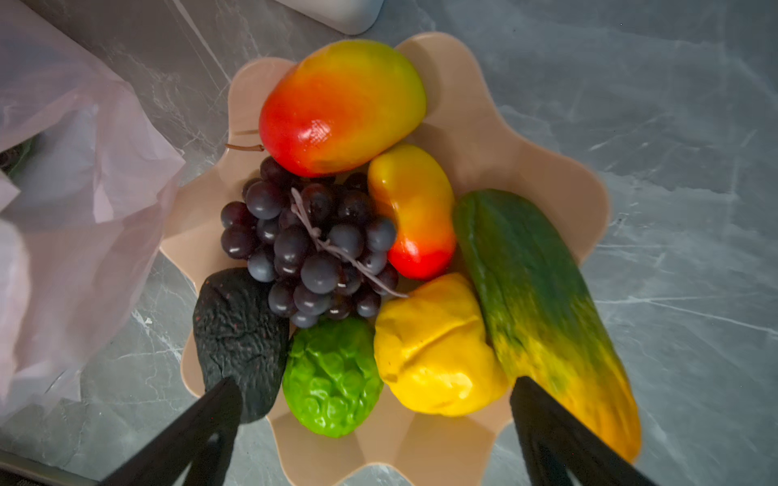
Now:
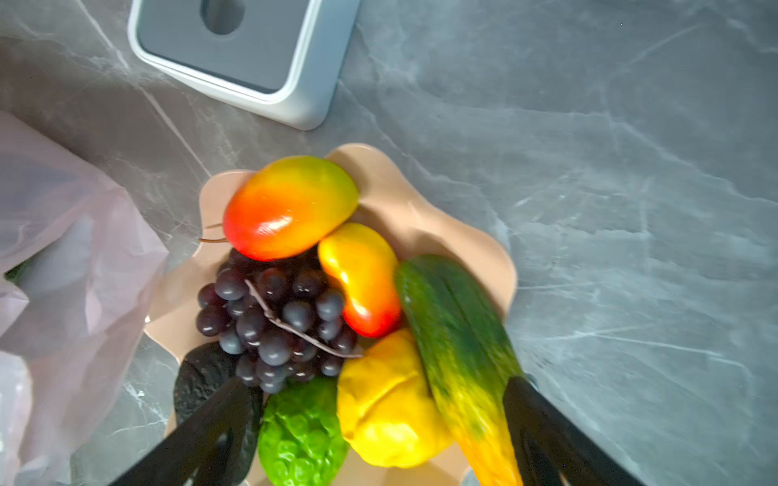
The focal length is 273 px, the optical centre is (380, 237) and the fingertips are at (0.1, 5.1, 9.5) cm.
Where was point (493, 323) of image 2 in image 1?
[573, 271]
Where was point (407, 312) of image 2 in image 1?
[467, 251]
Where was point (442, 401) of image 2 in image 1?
[508, 349]
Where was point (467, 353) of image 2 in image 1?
[551, 298]
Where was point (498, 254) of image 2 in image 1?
[594, 190]
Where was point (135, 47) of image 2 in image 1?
out of view
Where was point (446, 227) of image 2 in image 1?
[524, 157]
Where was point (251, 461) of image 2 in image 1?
[276, 396]
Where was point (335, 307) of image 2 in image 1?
[387, 237]
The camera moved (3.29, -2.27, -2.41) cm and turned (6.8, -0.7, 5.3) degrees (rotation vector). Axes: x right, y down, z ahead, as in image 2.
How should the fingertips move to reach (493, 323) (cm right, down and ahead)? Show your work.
Match in image 1: (573, 271)
Lens distortion: small
With the camera's turn undone = (573, 271) rotated by (-6.8, 0.7, -5.3) degrees = (586, 286)
Parallax in x = 586 − 493 = 93 px
Pixels from centre = 586 − 380 = 206 px
Depth = (focal length × move right − pixels from centre × move ahead) / parallax = (273 × 3.29 − 206 × (-2.41)) / 93 = (898.17 − (-496.46)) / 93 = 1394.63 / 93 = 15.0 cm
Right of the camera ≈ 6.2 cm
Down from the camera ≈ 4.4 cm
From the fingertips = (right, down, depth) − fingertips = (6.2, 4.4, 15.0) − (0.1, 5.1, 9.5) = (6.1, -0.7, 5.5) cm
If I closed now, would that point be between the fingertips? no
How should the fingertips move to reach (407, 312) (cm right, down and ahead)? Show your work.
Match in image 1: (467, 251)
Lens distortion: small
With the camera's turn undone = (467, 251) rotated by (-6.8, 0.7, -5.3) degrees = (474, 275)
Parallax in x = 474 − 407 = 67 px
Pixels from centre = 474 − 380 = 94 px
Depth = (focal length × move right − pixels from centre × move ahead) / parallax = (273 × 3.29 − 94 × (-2.41)) / 67 = (898.17 − (-226.54)) / 67 = 1124.71 / 67 = 16.8 cm
Right of the camera ≈ 1.6 cm
Down from the camera ≈ 4.2 cm
From the fingertips = (right, down, depth) − fingertips = (1.6, 4.2, 16.8) − (0.1, 5.1, 9.5) = (1.5, -0.9, 7.3) cm
If I closed now, would that point be between the fingertips? no
